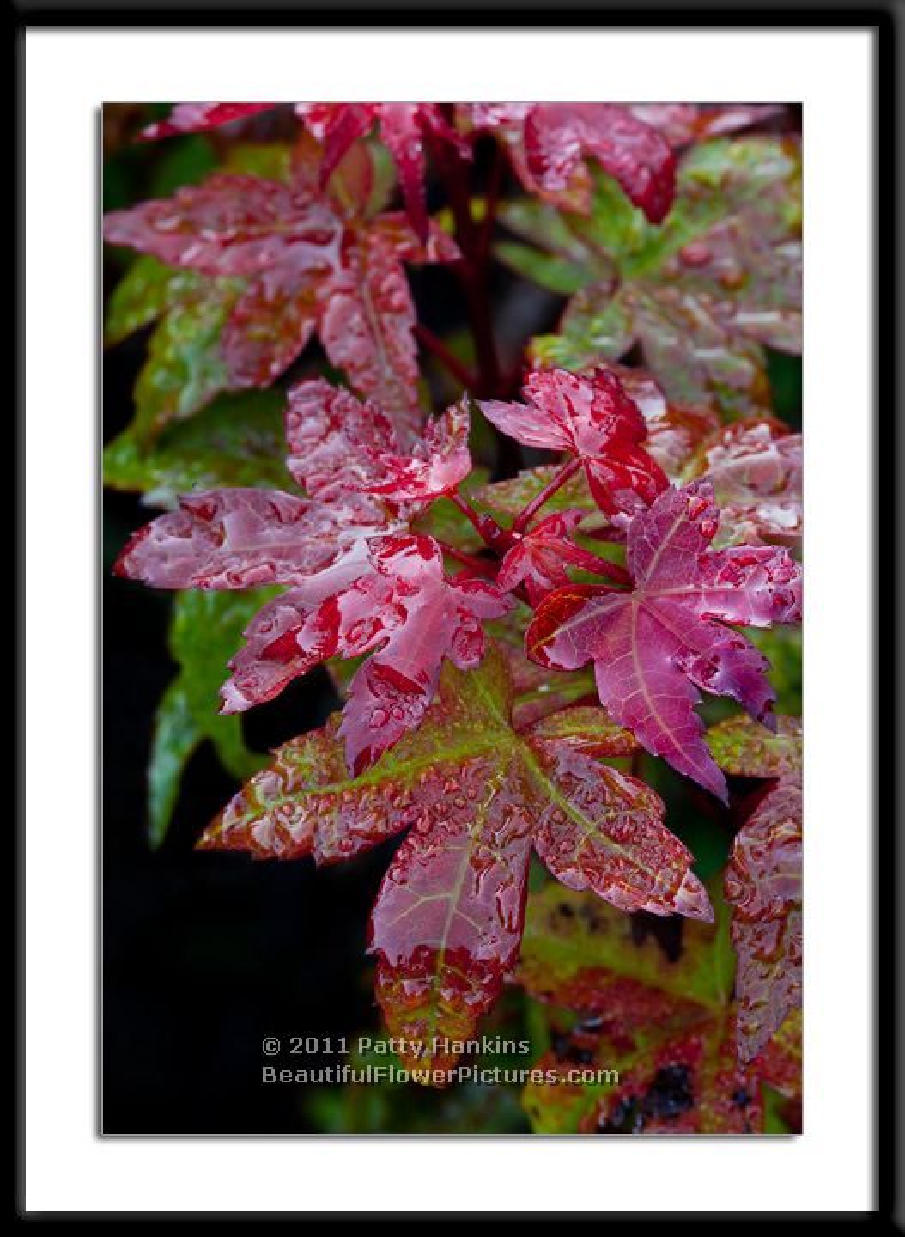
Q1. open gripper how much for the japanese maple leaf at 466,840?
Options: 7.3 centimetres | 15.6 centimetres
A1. 7.3 centimetres

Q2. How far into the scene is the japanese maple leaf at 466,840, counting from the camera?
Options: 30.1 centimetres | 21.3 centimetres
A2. 30.1 centimetres

